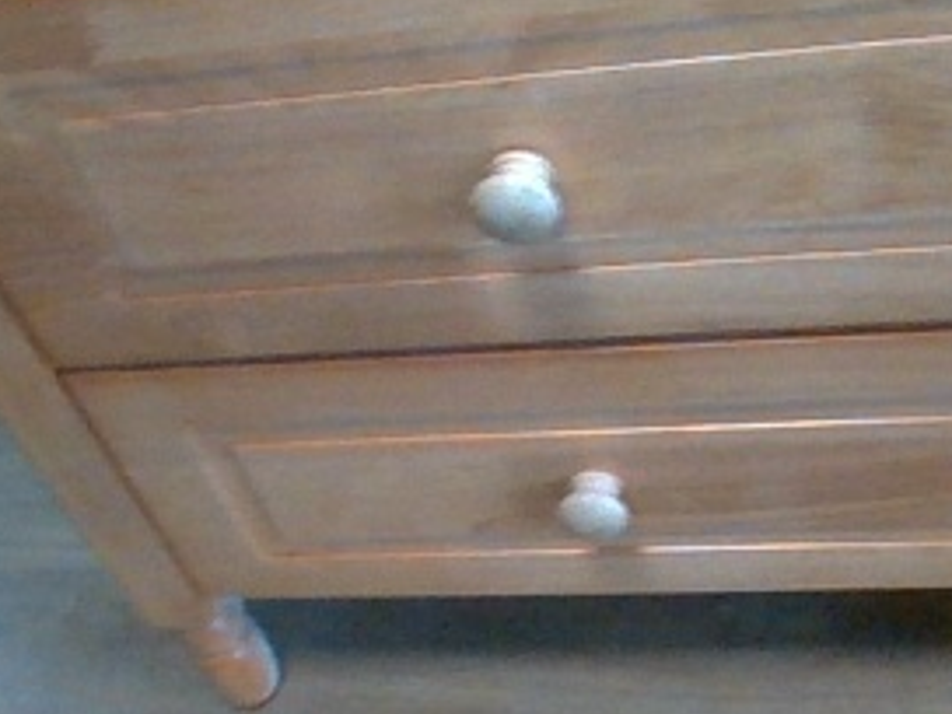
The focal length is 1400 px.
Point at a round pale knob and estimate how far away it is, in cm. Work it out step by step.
Location: (516, 204)
Opposite edges: (474, 196), (561, 196)
Span in the image = 561 - 474 = 87 px
Real span ≈ 2.4 cm
Distance from the camera = focal length × real span / span in the image = 1400 × 2.4 / 87 = 38.6 cm
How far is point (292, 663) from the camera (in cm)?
72.8
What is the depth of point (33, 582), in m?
0.798
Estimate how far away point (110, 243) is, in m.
0.442
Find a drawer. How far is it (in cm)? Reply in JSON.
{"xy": [897, 456], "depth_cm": 48.9}
